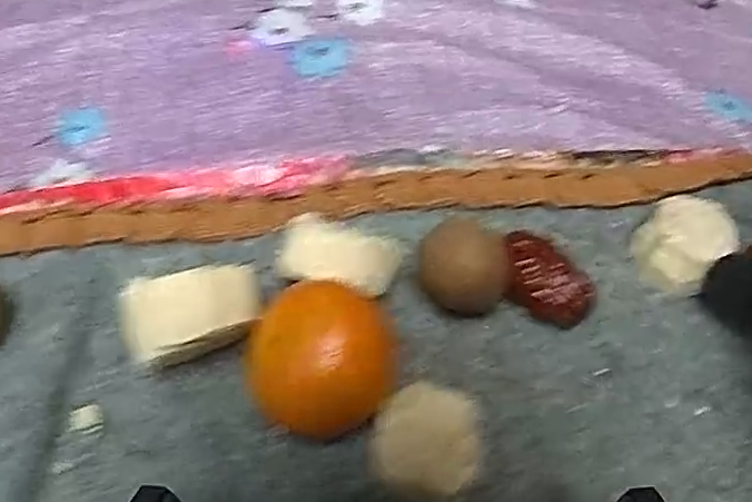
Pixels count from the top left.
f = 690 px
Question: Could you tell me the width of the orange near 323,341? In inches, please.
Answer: Around 1.2 in.

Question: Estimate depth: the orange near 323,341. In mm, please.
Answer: Around 140 mm.

